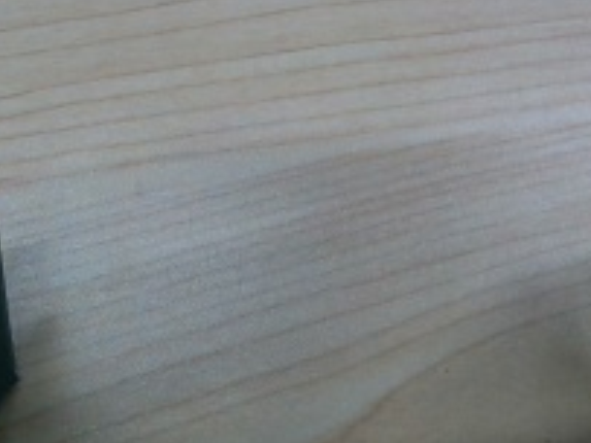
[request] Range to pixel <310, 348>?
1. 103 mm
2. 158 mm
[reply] 1
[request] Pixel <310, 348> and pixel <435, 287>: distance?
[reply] 23 mm
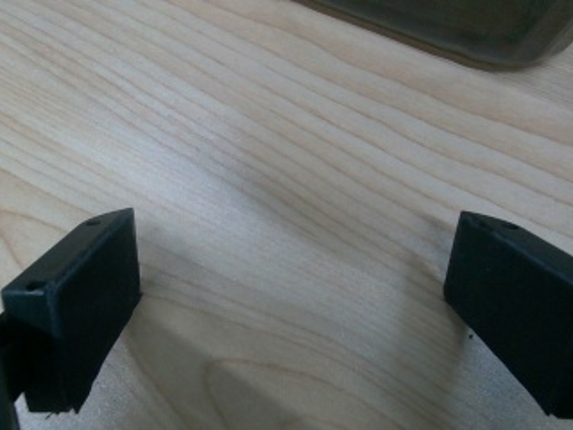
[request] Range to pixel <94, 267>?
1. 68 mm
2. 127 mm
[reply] 1
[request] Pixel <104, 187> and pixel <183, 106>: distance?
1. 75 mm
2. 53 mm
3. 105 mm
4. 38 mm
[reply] 4
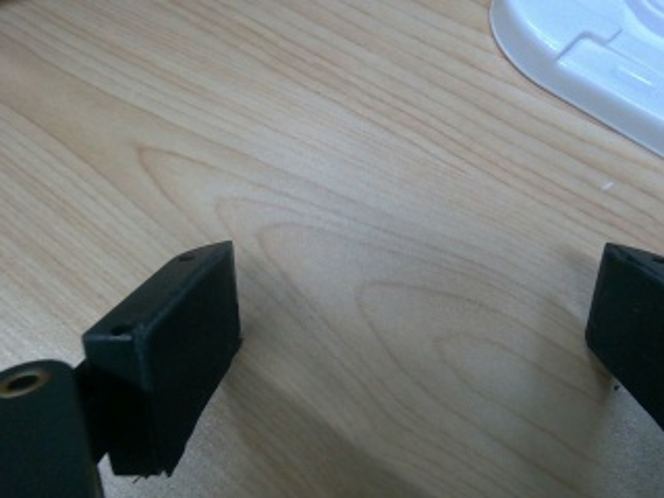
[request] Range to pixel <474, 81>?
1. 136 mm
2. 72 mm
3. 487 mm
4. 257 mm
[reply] 1
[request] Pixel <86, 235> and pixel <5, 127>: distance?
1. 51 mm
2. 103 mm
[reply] 1
